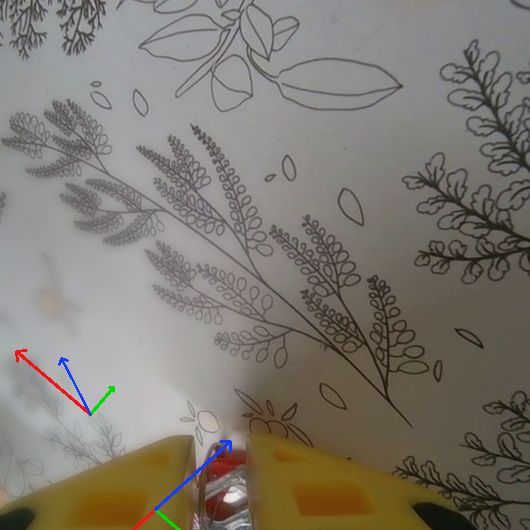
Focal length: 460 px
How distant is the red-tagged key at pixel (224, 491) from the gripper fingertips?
19 mm away.
